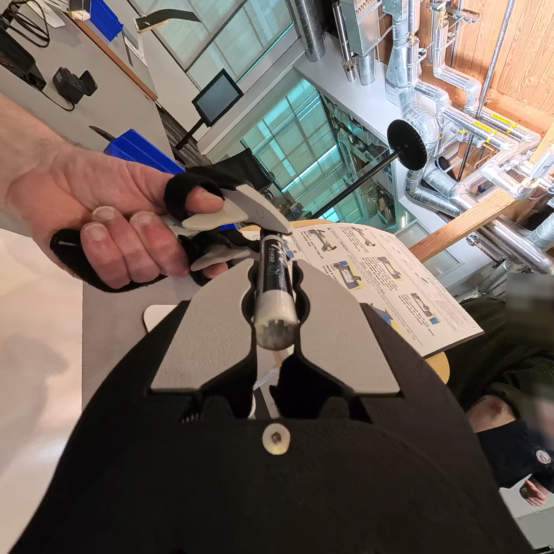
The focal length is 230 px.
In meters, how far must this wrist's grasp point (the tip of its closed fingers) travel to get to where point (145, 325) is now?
0.28

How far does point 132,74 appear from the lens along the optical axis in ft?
4.48

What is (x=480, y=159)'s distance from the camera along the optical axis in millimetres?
2958

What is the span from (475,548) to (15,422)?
0.29 m

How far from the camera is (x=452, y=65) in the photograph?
9.289 feet

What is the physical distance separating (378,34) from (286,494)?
4.37 meters

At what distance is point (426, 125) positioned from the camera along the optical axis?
2.63 meters

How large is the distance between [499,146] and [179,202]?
126.46 inches

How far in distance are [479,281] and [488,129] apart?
7.474ft

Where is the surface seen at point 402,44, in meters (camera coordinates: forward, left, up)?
(2.460, -1.327, 2.466)

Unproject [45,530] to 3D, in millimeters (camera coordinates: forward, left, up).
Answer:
(41, 40, -44)

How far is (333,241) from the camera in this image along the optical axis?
0.44m

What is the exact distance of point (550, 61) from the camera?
2.05 meters

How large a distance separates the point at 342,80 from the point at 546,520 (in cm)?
645.4

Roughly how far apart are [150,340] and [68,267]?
132mm

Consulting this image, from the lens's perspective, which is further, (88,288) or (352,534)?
(88,288)

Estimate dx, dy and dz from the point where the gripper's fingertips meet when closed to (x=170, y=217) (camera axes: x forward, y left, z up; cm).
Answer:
(4.3, 8.6, 3.9)

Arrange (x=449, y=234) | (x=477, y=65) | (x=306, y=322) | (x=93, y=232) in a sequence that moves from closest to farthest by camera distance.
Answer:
(x=306, y=322)
(x=93, y=232)
(x=449, y=234)
(x=477, y=65)

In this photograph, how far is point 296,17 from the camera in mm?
3683

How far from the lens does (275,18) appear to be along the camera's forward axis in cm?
392.3

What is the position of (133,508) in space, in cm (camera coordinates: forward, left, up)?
(4.0, 2.5, -4.0)

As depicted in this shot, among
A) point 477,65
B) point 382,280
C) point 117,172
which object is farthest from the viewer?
point 477,65

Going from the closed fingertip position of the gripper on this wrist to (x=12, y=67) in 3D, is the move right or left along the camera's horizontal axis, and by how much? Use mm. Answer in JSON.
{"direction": "left", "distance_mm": 580}

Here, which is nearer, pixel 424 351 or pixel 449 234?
pixel 424 351

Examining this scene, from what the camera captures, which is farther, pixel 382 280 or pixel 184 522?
pixel 382 280

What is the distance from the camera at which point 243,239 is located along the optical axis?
0.21 m

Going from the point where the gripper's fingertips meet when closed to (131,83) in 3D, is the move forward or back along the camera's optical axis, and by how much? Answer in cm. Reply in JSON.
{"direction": "forward", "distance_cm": 117.4}
